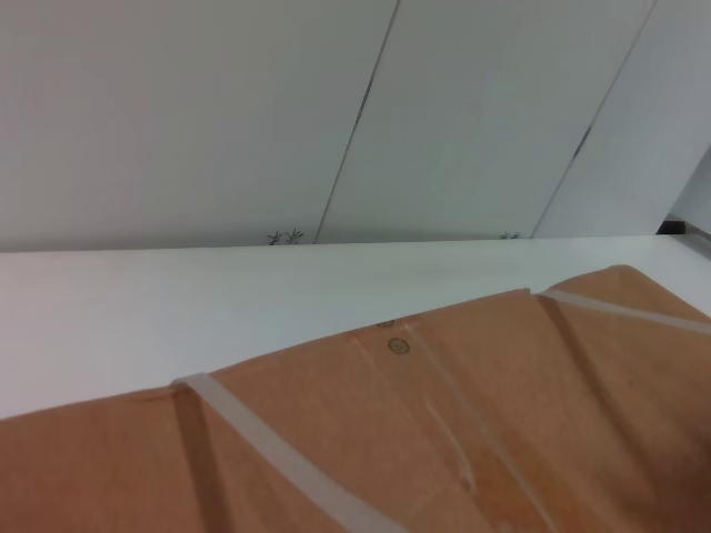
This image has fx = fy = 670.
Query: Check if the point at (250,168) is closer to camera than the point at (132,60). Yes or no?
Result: no
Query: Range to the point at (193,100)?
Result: 47.9 centimetres
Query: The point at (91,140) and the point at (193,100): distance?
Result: 7.4 centimetres
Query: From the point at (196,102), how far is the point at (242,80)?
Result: 3.8 centimetres
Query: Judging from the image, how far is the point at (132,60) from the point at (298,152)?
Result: 15.2 centimetres
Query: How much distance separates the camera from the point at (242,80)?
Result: 49.0 centimetres
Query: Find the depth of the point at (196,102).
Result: 48.1 centimetres
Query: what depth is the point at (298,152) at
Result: 55.0 centimetres
